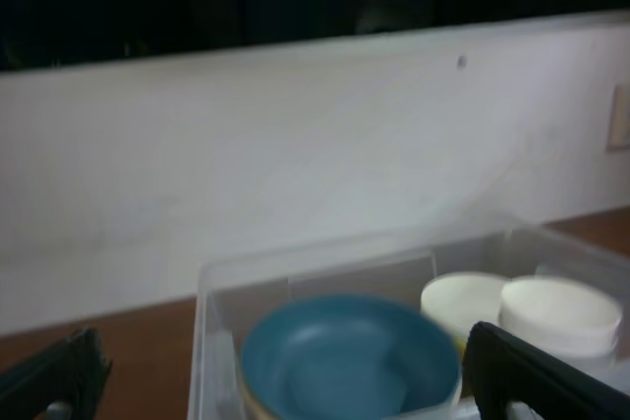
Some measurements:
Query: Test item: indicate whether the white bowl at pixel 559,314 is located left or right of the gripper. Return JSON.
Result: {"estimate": "right"}
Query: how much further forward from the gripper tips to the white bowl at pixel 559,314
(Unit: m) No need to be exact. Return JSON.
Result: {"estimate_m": 0.15}
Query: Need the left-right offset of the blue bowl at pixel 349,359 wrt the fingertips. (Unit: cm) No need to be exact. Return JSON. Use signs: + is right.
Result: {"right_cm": 7}
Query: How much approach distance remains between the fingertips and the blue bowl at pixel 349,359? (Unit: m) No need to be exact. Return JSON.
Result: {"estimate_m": 0.23}
